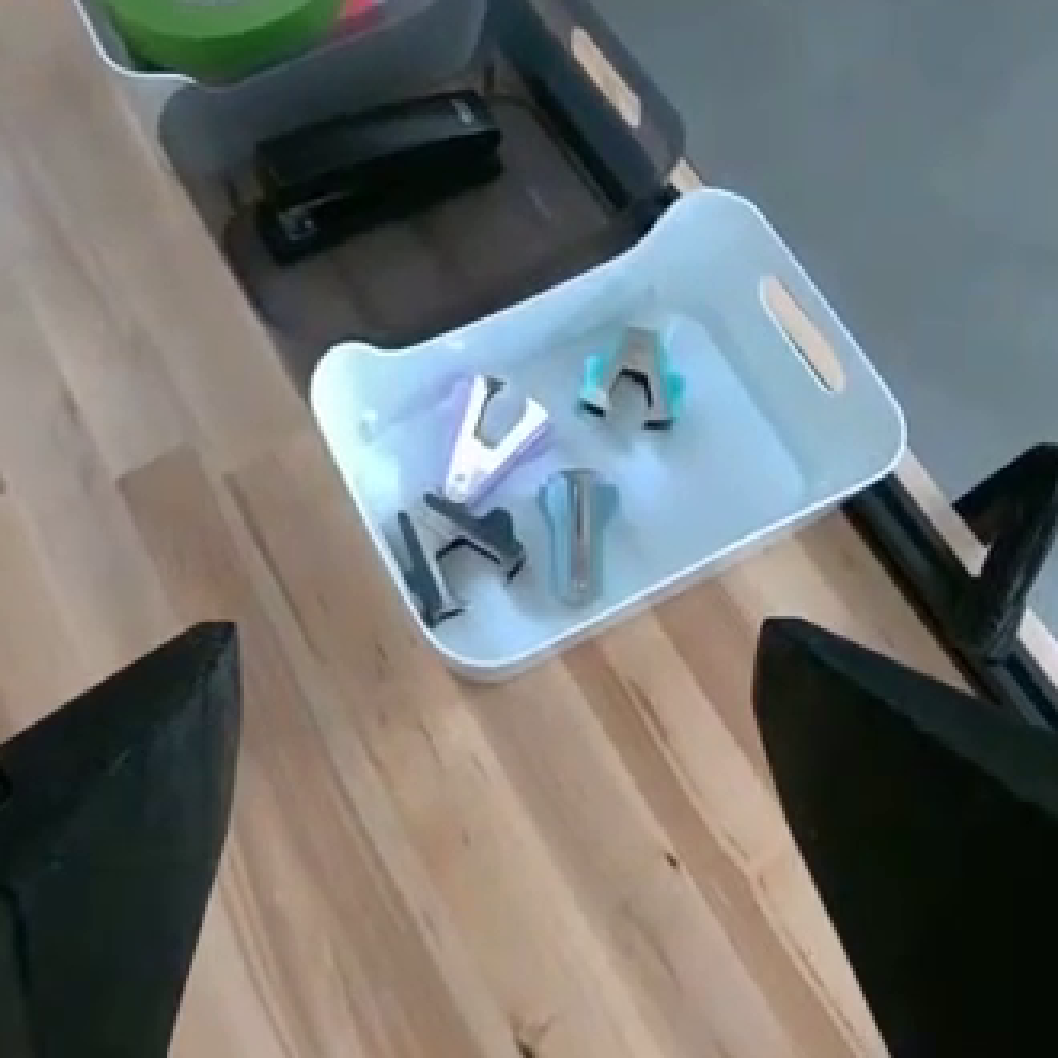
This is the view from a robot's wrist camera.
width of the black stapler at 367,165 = 52 mm
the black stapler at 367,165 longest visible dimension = 120 mm
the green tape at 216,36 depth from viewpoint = 458 mm
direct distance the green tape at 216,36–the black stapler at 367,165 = 86 mm
